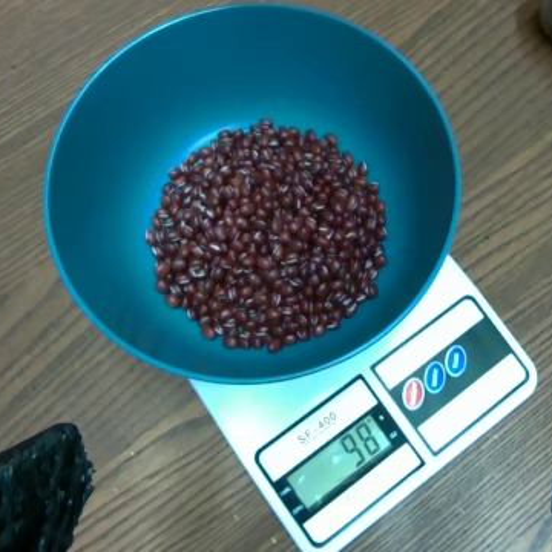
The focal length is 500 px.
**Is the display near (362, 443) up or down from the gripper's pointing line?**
down

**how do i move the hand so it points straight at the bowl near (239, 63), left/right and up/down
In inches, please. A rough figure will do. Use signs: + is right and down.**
[-2, -2]

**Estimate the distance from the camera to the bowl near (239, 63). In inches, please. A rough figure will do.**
10

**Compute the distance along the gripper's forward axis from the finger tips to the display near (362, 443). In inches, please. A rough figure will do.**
5

